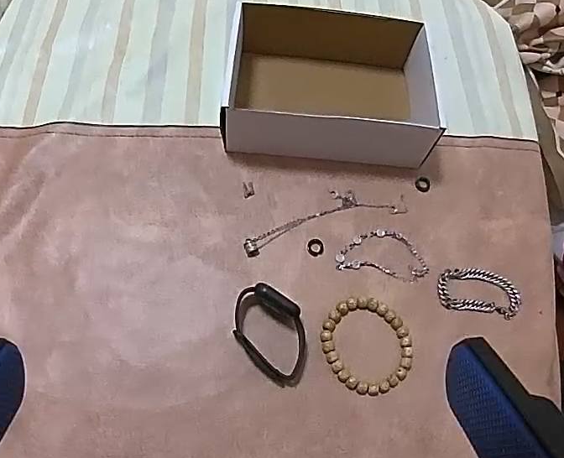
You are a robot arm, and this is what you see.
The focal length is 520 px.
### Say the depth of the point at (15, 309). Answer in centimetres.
37.9 centimetres

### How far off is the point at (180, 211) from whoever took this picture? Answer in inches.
16.8 inches

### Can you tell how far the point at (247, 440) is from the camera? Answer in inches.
14.4 inches

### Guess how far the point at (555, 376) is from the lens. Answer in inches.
16.0 inches

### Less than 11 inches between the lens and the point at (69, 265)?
No

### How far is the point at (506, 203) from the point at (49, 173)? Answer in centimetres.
42.4 centimetres

